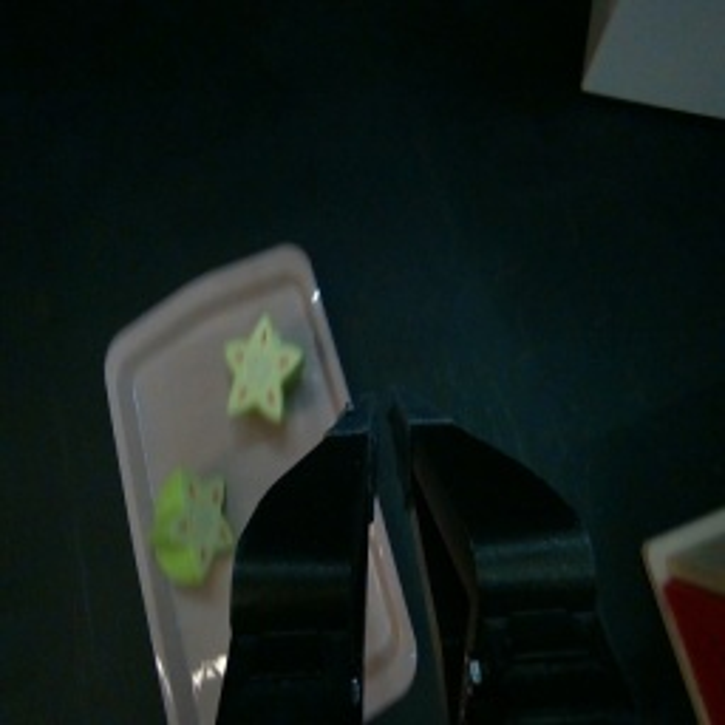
Input: What depth would a depth sensor at the camera report for the surface at column 613, row 332 in millimeters?
Output: 267 millimeters
Input: Is the surface at column 92, row 114 out past 800 millimeters from the camera? Write 1 for yes and 0 for no.
Output: 0
Input: Calculate the distance from the pink tray near column 160, row 355 to the surface at column 310, row 32. I need it in millimeters.
Output: 208 millimeters
Input: Which one is deeper in the image, the surface at column 168, row 564 or the pink tray near column 160, row 355?
Output: The pink tray near column 160, row 355
Input: Could you estimate how far the surface at column 434, row 140 is from the camera in millimeters?
Output: 302 millimeters
Input: How far apart are the surface at column 613, row 332 and the surface at column 92, row 114 in real space, point to point in millimeters?
Output: 389 millimeters
